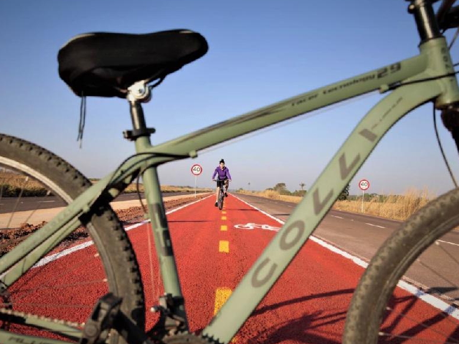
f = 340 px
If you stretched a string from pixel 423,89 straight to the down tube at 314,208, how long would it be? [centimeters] 29.9
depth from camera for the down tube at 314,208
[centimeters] 64.0
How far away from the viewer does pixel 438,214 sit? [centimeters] 58.3
